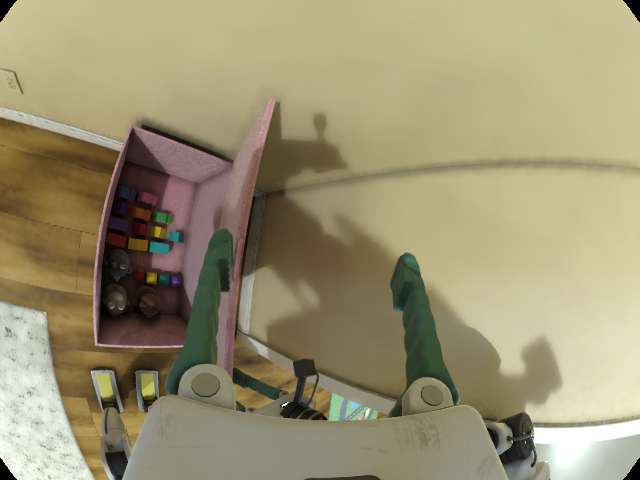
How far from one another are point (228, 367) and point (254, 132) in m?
0.431

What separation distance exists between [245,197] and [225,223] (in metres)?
0.205

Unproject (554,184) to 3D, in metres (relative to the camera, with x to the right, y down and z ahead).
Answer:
(0.617, -0.146, 0.378)

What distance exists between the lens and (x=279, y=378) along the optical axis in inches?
50.99

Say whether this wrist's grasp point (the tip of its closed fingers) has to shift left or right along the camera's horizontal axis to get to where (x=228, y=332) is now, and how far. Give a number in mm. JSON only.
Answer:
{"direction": "left", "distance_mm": 139}

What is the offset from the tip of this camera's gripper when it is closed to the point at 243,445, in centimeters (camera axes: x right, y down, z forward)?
(-1.4, 3.1, -14.0)

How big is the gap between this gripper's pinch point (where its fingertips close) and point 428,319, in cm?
9.5

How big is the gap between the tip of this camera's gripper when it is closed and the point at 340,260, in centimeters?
61.3

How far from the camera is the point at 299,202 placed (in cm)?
96.1

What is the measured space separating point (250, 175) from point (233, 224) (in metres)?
0.096

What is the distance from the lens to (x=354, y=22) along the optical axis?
222 mm

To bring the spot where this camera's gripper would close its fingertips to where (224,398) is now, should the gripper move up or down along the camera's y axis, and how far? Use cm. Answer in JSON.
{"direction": "down", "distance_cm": 3.2}

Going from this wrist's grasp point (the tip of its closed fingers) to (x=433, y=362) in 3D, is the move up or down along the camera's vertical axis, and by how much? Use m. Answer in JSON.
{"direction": "down", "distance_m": 0.037}

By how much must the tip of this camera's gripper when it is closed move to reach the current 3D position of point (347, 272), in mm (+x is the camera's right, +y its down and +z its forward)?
(94, 92, 580)

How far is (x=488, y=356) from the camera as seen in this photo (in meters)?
0.433

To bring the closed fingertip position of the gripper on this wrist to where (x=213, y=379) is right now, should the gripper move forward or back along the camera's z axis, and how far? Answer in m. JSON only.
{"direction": "back", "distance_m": 0.118}

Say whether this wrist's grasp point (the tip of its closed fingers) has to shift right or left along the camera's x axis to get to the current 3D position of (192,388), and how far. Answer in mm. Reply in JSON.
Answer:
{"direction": "left", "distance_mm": 35}

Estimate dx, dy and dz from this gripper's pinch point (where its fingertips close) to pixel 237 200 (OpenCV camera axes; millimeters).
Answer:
(-148, -87, 230)

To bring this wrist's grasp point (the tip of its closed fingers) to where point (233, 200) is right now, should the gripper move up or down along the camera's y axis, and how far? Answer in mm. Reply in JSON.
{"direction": "up", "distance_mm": 98}

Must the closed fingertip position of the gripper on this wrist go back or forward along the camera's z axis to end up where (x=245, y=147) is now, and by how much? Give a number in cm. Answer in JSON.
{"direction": "forward", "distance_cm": 31.1}
